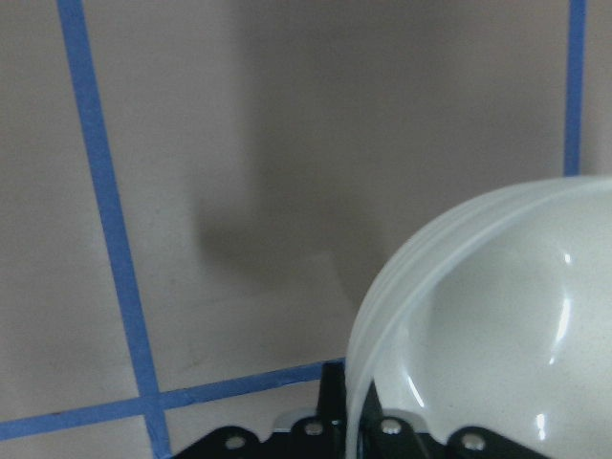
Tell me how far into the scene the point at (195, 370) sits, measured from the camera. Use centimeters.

Approximately 23 centimeters.

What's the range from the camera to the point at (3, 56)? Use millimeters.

186 millimeters.

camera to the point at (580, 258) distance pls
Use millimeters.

About 192 millimeters.

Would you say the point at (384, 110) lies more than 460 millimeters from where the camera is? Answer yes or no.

No.

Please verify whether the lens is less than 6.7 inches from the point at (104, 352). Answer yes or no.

No.

